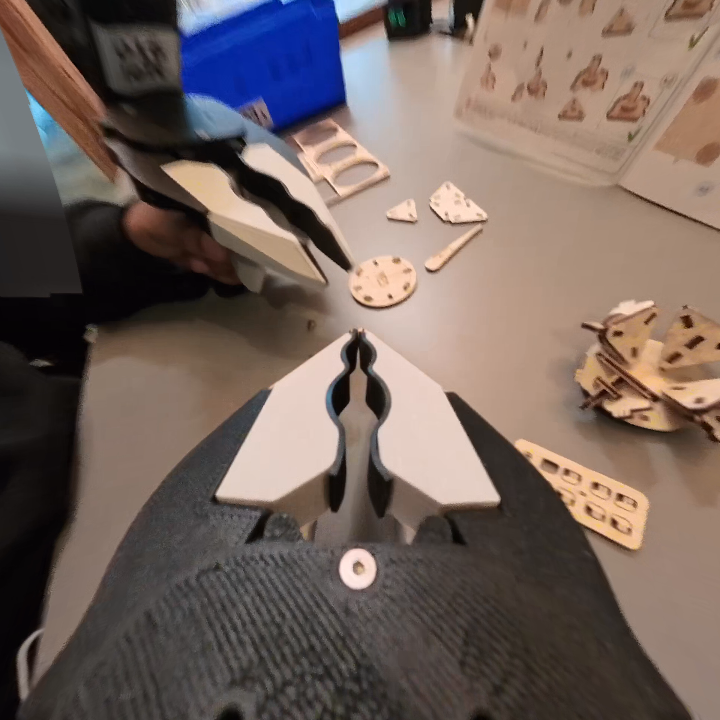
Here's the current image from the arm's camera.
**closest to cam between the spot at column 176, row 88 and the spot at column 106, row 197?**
The spot at column 176, row 88.

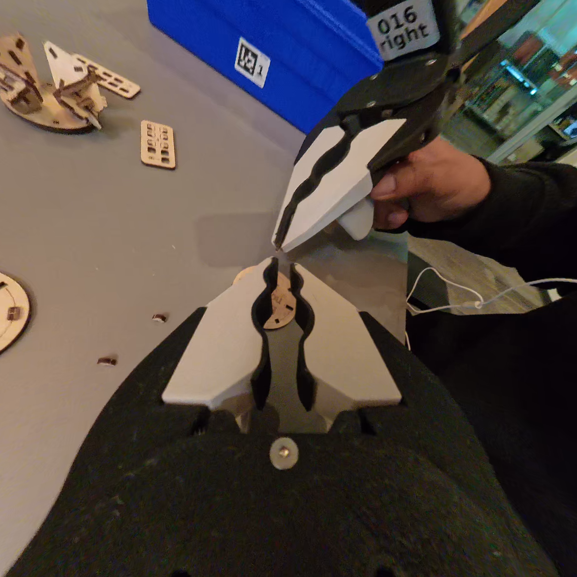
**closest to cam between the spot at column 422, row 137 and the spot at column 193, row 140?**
The spot at column 422, row 137.

